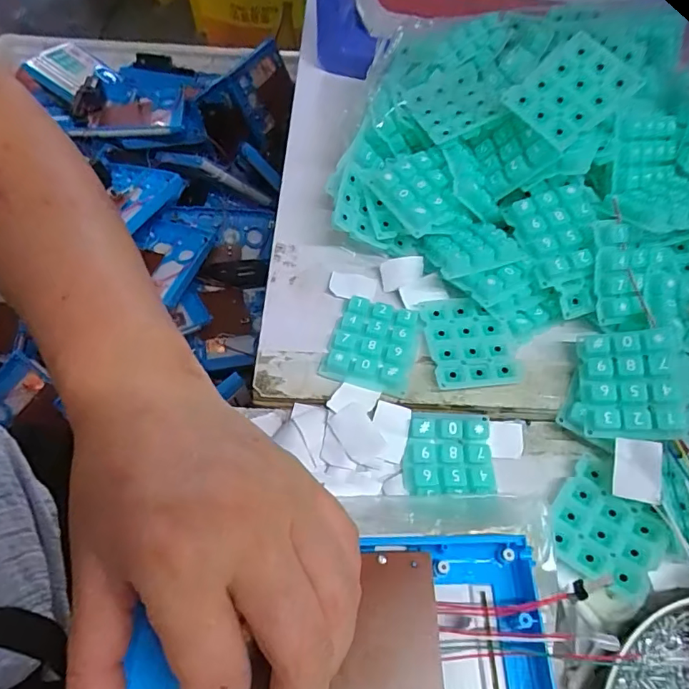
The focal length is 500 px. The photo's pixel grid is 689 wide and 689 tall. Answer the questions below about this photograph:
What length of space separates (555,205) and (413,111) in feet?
0.367

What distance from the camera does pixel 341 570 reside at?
0.175 meters

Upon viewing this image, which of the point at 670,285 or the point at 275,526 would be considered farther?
the point at 670,285

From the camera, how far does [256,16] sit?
125.9 centimetres

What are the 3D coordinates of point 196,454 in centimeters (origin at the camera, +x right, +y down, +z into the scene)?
(-5.3, 3.9, 17.9)

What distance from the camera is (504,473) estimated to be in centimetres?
27.1

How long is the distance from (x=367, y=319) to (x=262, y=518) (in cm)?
15.1

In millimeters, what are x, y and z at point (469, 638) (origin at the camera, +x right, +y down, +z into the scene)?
(49, 116, 197)

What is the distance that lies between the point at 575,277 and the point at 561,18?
0.642 ft

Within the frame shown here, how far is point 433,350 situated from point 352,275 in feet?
0.246

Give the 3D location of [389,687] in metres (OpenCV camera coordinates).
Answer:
(0.017, 0.129, 0.188)

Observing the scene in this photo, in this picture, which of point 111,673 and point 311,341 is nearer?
point 111,673

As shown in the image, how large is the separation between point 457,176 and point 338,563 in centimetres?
23.7

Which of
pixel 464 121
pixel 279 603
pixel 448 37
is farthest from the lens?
pixel 448 37

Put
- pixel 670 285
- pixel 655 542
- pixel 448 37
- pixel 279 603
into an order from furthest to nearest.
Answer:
1. pixel 448 37
2. pixel 670 285
3. pixel 655 542
4. pixel 279 603

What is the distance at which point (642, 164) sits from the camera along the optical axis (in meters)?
0.305

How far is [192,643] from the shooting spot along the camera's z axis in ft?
0.500

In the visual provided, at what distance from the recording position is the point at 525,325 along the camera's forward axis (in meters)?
0.297

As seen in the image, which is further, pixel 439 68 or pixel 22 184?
pixel 439 68

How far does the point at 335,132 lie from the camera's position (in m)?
0.389

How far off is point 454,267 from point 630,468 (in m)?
0.139

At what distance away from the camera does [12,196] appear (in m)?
0.241

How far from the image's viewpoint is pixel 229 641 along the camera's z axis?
15.6cm
